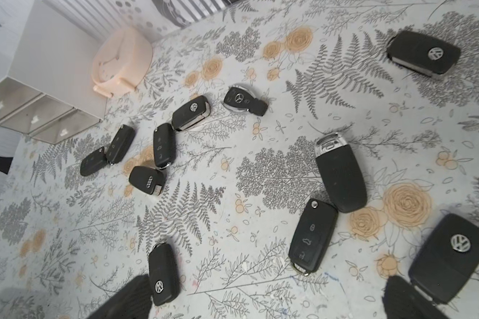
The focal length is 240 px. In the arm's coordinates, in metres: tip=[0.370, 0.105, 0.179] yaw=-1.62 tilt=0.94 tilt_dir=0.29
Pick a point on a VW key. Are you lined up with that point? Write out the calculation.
VW key: pixel (162, 274)
Going straight down, the gripper lands at: (338, 275)
Error right in the picture ≈ -0.203 m
Error up in the picture ≈ -0.003 m
Picture right, in the arm's axes = (cos(yaw), sin(yaw)) = (cos(-1.62), sin(-1.62)) = (-0.049, -0.999)
Picture up, in the arm's axes = (-sin(yaw), cos(yaw)) = (0.999, -0.049)
Move = error right * picture right + error up * picture up = -0.203 * (-0.049, -0.999) + (-0.003) * (0.999, -0.049) = (0.007, 0.203) m
Goal = tip + move = (0.370, 0.105) + (0.007, 0.203) = (0.377, 0.308) m
Distance to move = sqrt(0.007^2 + 0.203^2) = 0.203 m
Lined up (within 0.02 m)? 0.203 >= 0.02, so no
